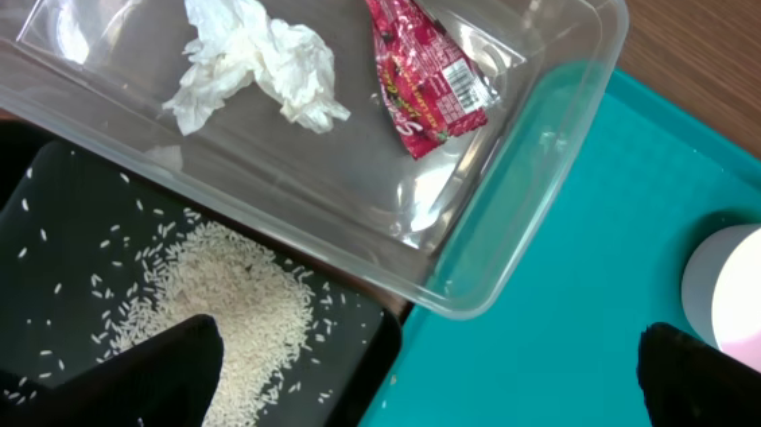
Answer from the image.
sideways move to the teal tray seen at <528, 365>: Right by 2.9 inches
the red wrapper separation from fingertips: 8.3 inches
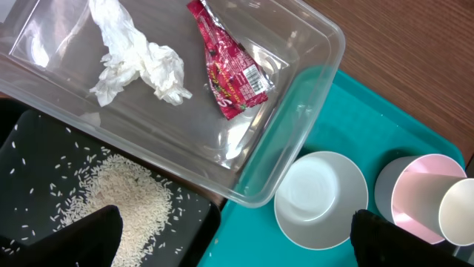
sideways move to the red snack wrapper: Right by 0.1 inches
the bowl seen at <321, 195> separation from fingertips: 10.6 inches
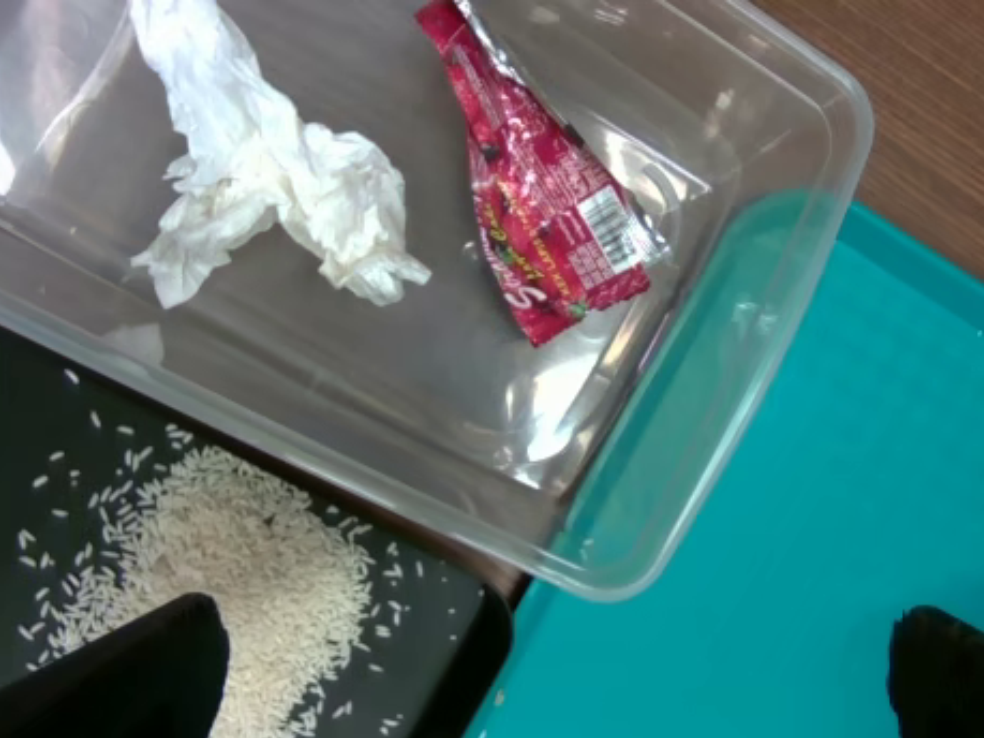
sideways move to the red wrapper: Right by 0.1 inches
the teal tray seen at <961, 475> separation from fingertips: 12.9 inches
